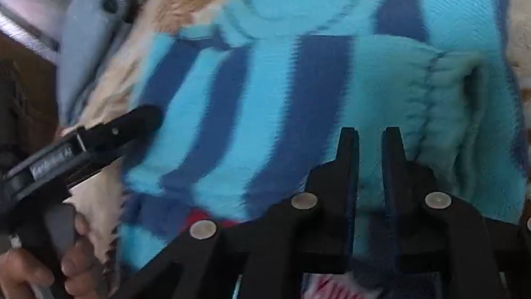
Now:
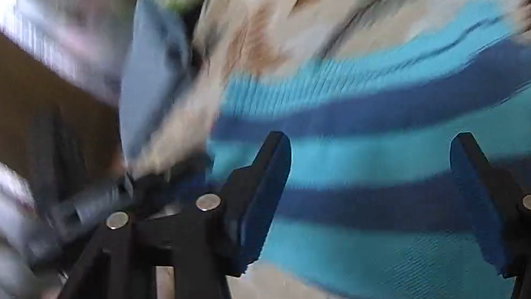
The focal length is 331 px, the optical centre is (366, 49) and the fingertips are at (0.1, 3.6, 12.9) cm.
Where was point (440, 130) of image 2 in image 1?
[386, 59]
